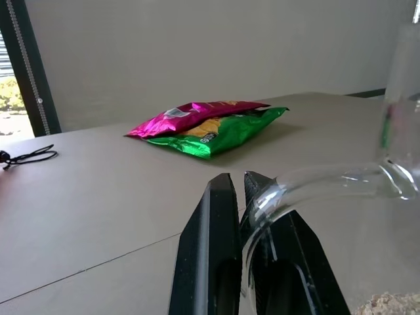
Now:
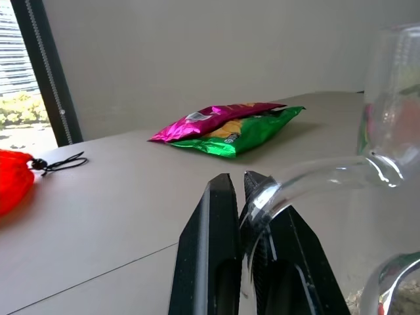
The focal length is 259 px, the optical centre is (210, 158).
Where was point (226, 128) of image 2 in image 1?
[203, 126]
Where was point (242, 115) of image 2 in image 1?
[223, 113]
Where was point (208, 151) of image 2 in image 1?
[183, 150]
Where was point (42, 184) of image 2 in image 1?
[4, 177]
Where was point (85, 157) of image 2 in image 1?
[55, 150]
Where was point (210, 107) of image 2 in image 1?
[190, 104]
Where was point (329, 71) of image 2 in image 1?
[316, 73]
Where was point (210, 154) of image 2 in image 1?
[185, 153]
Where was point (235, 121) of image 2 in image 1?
[214, 119]
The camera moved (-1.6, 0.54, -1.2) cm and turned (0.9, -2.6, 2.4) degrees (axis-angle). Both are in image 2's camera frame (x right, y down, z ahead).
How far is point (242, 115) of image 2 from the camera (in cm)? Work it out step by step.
Match in image 1: (223, 113)
Lens distortion: small
With the camera's turn undone = (223, 113) rotated by (-0.9, 2.6, -2.4) degrees = (233, 116)
Parallax in x = 233 - 242 = -9 px, too small to triangulate
Depth: about 39.6 cm
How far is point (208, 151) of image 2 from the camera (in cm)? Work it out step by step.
Match in image 1: (183, 150)
Lens distortion: small
With the camera's turn undone = (183, 150) rotated by (-0.9, 2.6, -2.4) degrees = (195, 155)
Parallax in x = 195 - 208 = -13 px
Pixels from centre = 195 - 210 = -15 px
Depth = (focal length * move right - pixels from centre * move ahead) / parallax = (259 * (-1.6) - (-15) * (-1.2)) / (-13) = (-414.4 - 18) / (-13) = -432.4 / (-13) = 33.3 cm
